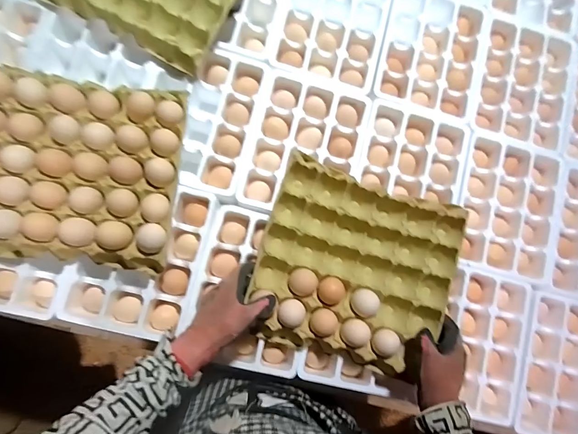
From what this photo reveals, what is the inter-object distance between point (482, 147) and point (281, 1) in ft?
1.487

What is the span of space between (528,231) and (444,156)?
0.212 m

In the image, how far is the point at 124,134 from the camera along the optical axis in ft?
1.710

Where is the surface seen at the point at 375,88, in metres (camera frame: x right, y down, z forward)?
(0.154, -0.224, 0.614)

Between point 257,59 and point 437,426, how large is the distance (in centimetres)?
61.2

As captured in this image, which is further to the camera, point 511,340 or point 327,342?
point 511,340

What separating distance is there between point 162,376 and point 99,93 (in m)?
0.426

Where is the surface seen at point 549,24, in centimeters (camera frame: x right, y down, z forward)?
(50.5, -36.8, 67.5)

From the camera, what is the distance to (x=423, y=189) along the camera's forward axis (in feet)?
1.921

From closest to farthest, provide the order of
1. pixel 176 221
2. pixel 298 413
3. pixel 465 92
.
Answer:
pixel 298 413, pixel 176 221, pixel 465 92

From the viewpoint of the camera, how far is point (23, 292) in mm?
516

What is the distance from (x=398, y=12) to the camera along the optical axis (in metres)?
0.645

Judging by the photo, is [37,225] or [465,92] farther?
[465,92]

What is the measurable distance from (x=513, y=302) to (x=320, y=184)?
1.318 feet

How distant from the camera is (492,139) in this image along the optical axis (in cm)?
63.0

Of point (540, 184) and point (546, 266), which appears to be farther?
point (540, 184)

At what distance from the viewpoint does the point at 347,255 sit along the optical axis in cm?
52.6

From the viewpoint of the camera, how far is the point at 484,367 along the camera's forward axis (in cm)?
54.3

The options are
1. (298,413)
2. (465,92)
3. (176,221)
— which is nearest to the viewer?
(298,413)

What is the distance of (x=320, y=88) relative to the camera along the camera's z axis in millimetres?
601

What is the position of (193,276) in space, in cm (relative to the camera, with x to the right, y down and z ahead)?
(-14.8, 9.4, 52.5)

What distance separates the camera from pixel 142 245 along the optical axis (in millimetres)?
488

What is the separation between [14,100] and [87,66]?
125 mm
